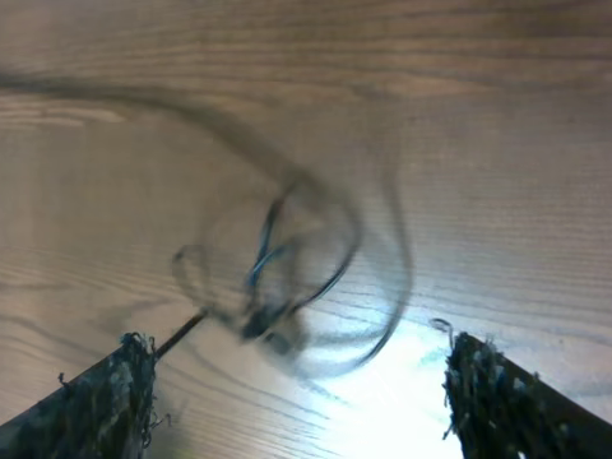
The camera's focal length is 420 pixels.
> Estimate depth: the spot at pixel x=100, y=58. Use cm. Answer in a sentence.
The estimated depth of the spot at pixel x=100, y=58 from the camera is 43.1 cm.
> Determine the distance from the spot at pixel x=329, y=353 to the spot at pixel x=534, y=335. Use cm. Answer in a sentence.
The 3D distance between the spot at pixel x=329, y=353 and the spot at pixel x=534, y=335 comes to 15.3 cm.
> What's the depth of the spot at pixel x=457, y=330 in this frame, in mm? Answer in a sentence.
From the viewpoint of this photo, the spot at pixel x=457, y=330 is 310 mm away.
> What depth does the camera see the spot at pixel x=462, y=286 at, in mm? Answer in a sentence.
The distance from the camera to the spot at pixel x=462, y=286 is 308 mm.
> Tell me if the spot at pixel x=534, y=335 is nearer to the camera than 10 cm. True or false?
false
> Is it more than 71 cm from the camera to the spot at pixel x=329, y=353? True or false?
false
